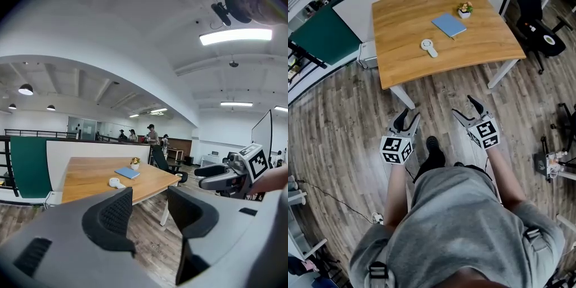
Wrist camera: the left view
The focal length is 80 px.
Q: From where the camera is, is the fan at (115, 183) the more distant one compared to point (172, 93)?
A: No
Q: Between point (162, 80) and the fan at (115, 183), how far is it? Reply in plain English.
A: The fan at (115, 183) and point (162, 80) are 2.54 m apart.
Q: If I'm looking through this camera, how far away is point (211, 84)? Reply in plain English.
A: The picture puts point (211, 84) at a depth of 2.22 m.
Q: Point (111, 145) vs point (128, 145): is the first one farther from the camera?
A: No
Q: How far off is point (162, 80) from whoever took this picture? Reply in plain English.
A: From the lens, point (162, 80) is about 1.95 m away.
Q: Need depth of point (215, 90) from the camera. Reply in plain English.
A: Point (215, 90) lies at roughly 2.41 m from the camera.
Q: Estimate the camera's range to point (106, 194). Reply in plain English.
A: Point (106, 194) lies at roughly 0.08 m from the camera.
